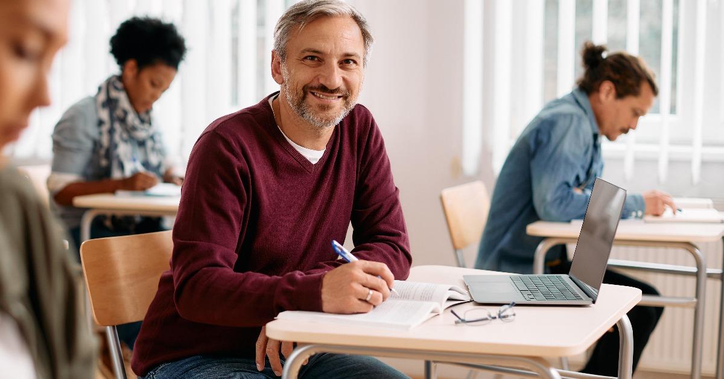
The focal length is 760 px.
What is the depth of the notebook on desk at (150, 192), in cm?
290.6
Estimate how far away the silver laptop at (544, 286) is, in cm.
146.8
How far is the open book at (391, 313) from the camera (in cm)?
125.5
